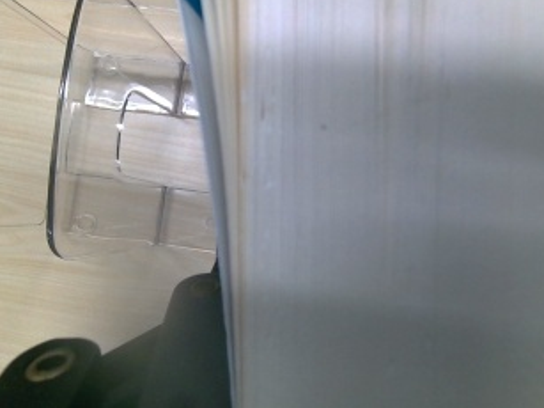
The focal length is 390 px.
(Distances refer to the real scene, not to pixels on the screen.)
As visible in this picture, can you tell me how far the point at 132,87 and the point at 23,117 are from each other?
0.295 feet

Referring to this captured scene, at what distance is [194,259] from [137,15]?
0.19m

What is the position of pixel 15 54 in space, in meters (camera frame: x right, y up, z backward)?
(-0.200, 0.117, -0.317)

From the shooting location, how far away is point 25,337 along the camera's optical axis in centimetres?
31.7

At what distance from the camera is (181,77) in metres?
0.30

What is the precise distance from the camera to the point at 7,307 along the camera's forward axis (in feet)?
1.05

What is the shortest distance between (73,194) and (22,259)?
6.7 cm

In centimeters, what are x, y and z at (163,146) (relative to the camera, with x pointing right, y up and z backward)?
(-8.2, 4.4, -30.2)

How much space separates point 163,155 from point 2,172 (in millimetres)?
131

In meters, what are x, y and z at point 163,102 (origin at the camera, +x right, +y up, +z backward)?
(-0.082, 0.078, -0.302)

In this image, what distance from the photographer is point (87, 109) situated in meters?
0.31

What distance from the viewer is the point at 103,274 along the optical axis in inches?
12.15

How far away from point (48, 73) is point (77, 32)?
0.04 m

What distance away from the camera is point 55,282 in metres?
0.31

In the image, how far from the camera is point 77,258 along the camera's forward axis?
1.023 feet

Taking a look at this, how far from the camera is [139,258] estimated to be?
30.5 cm

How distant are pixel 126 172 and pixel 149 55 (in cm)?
9.1

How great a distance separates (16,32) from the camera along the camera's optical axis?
31.7 centimetres
